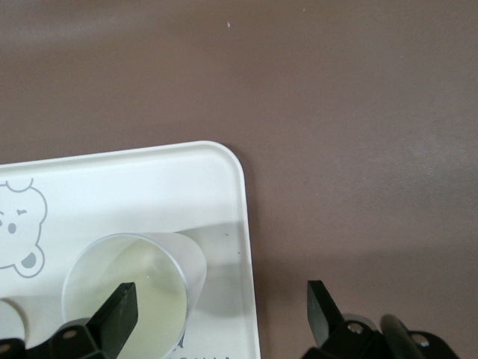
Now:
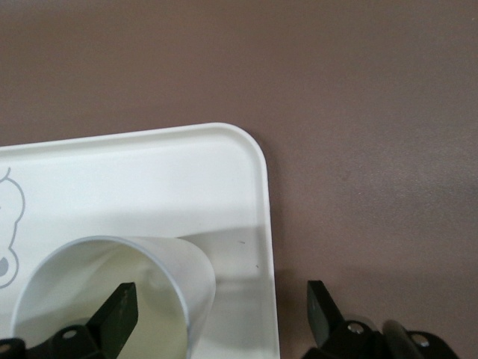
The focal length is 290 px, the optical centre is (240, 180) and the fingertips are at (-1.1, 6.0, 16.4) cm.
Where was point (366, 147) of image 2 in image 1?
[321, 158]
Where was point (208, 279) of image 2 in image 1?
[200, 263]
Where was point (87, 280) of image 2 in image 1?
[108, 267]
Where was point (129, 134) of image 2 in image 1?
[131, 150]
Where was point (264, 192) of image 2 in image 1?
[242, 195]
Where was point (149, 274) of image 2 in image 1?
[154, 262]
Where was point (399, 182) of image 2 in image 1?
[347, 184]
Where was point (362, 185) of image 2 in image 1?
[319, 188]
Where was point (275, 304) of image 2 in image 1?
[252, 281]
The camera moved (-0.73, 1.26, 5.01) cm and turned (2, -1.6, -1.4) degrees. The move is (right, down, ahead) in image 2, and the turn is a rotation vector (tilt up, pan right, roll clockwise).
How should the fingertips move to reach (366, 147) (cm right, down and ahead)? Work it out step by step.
In image 1: (321, 158)
Lens distortion: small
Without the rotation = (321, 158) rotated by (-2, 1.6, 1.4) degrees = (330, 170)
Shift in x = 330 - 366 = -36 px
Pixels from centre = 330 - 240 = 90 px
Depth = (focal length * move right - pixels from centre * move ahead) / shift = (290 * (-0.73) - 90 * 5.01) / (-36) = (-211.7 - 450.9) / (-36) = -662.6 / (-36) = 18.4 cm
Right of the camera = (x - centre x) * depth / focal length = (366 - 240) * 18.4 / 290 = 8.0 cm
Down from the camera = (y - centre y) * depth / focal length = (147 - 180) * 18.4 / 290 = -2.1 cm
From the fingertips = (right, down, depth) - fingertips = (8.0, -2.1, 18.4) - (-1.1, 6.0, 16.4) = (9.1, -8.1, 2.0) cm
Between the fingers? no
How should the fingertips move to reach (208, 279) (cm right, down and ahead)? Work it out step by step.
In image 1: (200, 263)
Lens distortion: small
Without the rotation = (200, 263) rotated by (-2, 1.6, 1.4) degrees = (206, 273)
Shift in y = 273 - 279 = -6 px, too small to triangulate
Depth by eye: about 17.0 cm
Right of the camera = (x - centre x) * depth / focal length = (208 - 240) * 17.0 / 290 = -1.9 cm
Down from the camera = (y - centre y) * depth / focal length = (279 - 180) * 17.0 / 290 = 5.8 cm
From the fingertips = (right, down, depth) - fingertips = (-1.9, 5.8, 17.0) - (-1.1, 6.0, 16.4) = (-0.8, -0.2, 0.6) cm
Between the fingers? maybe
